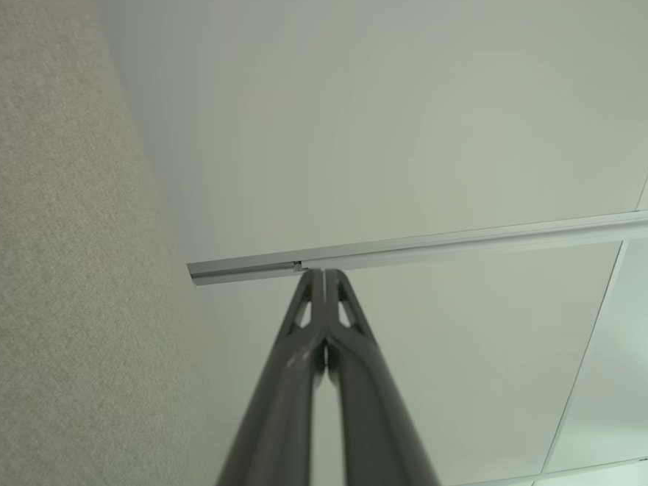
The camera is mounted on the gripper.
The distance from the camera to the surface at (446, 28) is 430 mm.
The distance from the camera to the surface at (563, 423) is 862 mm.
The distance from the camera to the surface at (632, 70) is 447 mm.
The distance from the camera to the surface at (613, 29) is 425 mm.
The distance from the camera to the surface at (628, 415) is 841 mm.
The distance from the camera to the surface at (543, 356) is 729 mm.
